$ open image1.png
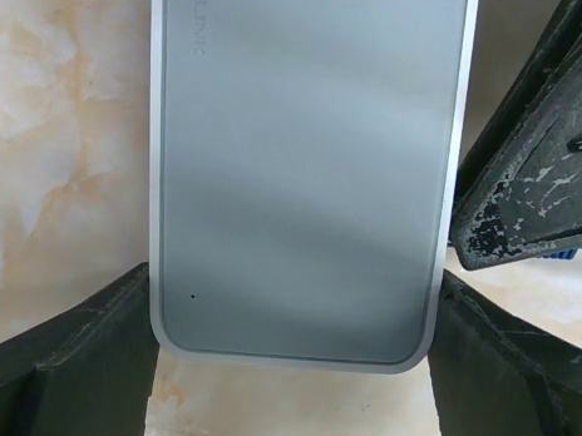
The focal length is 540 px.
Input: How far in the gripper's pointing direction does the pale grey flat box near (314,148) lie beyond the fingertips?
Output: I'd say 9 millimetres.
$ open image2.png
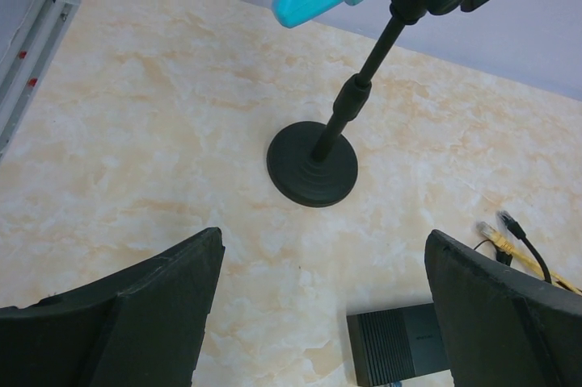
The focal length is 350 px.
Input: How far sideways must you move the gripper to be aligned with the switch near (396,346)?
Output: About 74 millimetres right, I think.
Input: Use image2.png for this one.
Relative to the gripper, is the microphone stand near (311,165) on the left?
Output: Yes.
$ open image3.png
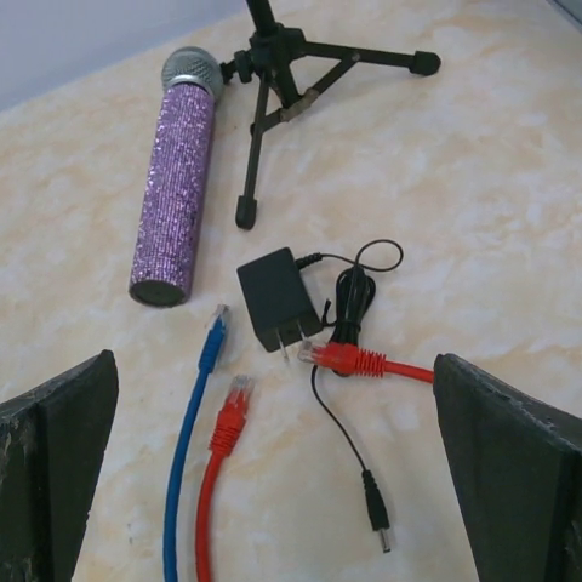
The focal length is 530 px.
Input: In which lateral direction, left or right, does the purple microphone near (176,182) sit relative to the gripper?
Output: The answer is left.
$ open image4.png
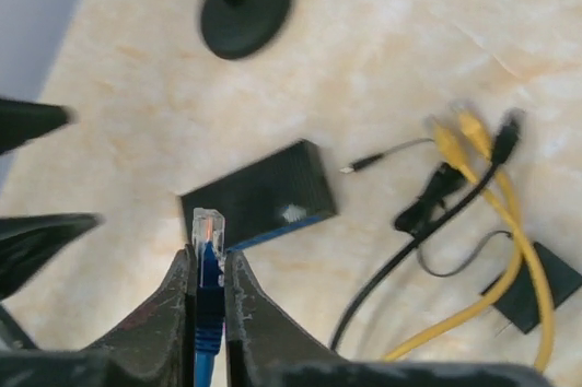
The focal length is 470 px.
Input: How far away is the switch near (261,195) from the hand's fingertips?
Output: About 262 millimetres straight-line.
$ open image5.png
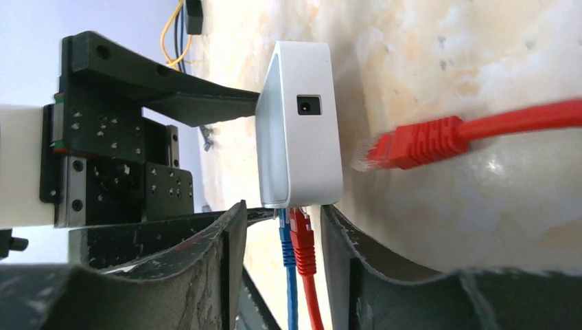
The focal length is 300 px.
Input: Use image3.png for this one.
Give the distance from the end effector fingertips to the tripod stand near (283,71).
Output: I estimate 278 millimetres.
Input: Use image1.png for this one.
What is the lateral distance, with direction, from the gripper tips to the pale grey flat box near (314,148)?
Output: That's 5 millimetres right.
